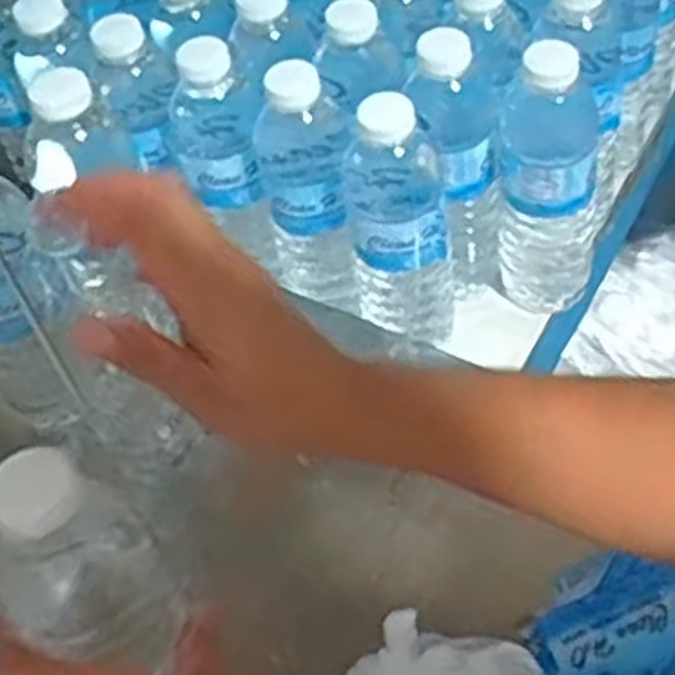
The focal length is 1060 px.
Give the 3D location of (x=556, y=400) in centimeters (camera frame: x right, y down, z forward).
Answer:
(8.5, 2.4, 41.3)

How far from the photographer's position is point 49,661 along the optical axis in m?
0.425

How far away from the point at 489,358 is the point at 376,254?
0.142 metres

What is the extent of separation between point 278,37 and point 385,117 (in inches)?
5.49

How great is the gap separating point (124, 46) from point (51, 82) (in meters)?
0.104

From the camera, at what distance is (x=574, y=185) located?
624 mm

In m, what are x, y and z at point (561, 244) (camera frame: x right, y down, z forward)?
(0.154, -0.065, 0.720)

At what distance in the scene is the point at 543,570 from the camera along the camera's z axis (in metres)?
0.599

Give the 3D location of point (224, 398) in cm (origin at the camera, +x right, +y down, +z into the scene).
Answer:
(-4.3, 2.2, 41.7)

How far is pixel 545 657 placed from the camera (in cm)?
54.5

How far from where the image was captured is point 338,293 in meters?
0.701

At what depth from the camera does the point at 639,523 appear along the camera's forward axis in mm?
416

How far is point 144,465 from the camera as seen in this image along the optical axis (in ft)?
2.092

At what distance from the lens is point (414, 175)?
63.0cm

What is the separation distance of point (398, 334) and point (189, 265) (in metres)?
0.277

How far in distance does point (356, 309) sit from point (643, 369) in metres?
0.420

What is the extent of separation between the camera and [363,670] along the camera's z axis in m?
0.532
